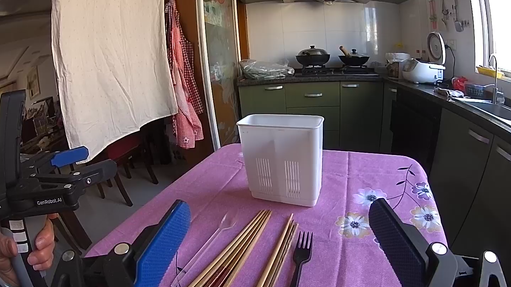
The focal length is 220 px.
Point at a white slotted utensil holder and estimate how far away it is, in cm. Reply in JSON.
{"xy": [283, 158], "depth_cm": 36.8}
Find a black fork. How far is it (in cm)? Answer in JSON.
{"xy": [294, 281], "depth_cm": 24.7}
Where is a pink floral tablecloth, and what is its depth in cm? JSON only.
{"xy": [350, 281], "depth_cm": 23.5}
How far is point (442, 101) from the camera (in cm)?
86.0
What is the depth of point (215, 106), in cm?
142.5
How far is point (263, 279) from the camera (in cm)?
25.3
